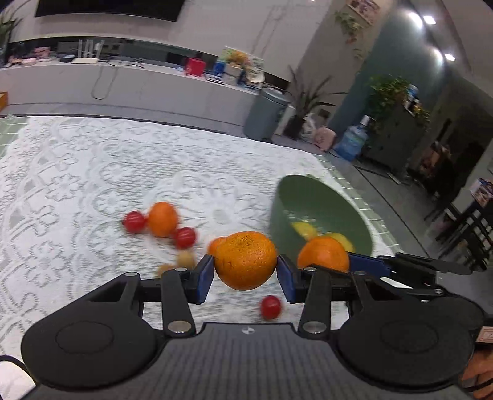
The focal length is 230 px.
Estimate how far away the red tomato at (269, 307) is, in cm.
28.0
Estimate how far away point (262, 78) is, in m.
1.813
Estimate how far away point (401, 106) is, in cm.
226.9
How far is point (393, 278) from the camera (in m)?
0.170
